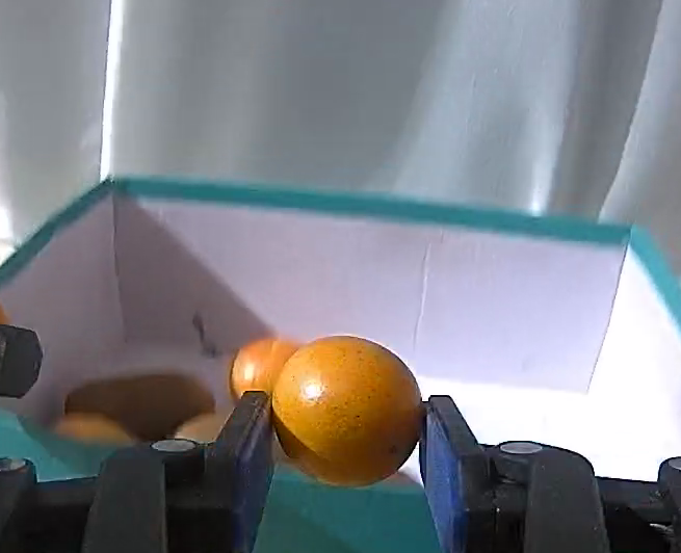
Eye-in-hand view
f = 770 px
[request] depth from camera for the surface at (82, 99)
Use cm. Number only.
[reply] 49.8
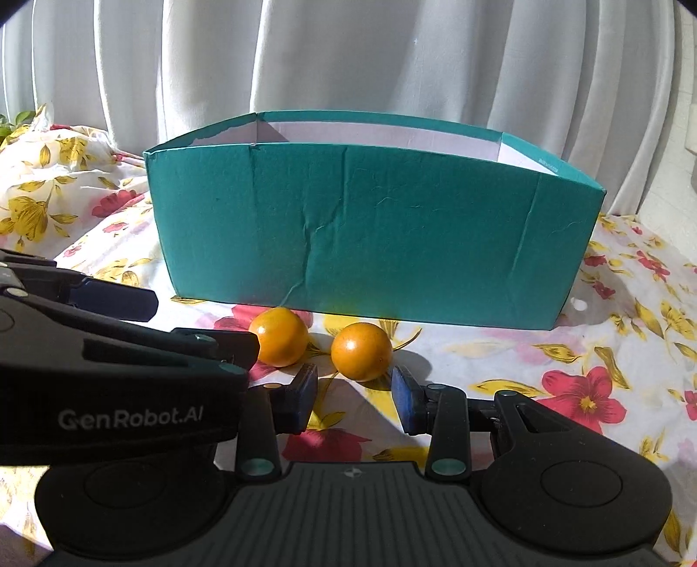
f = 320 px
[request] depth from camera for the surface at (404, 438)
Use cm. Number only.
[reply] 14.3
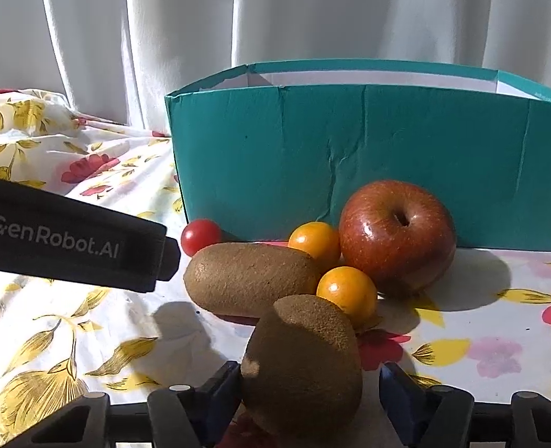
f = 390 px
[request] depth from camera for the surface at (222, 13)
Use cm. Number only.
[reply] 47.9
